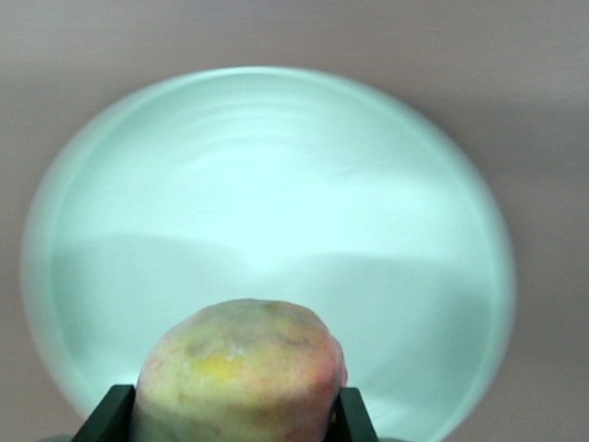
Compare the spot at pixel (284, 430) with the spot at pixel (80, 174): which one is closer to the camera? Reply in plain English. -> The spot at pixel (284, 430) sits closer.
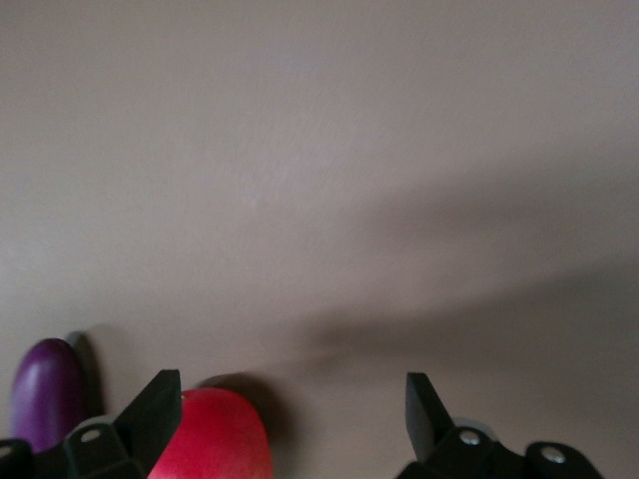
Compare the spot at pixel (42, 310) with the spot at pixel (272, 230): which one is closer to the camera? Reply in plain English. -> The spot at pixel (272, 230) sits closer.
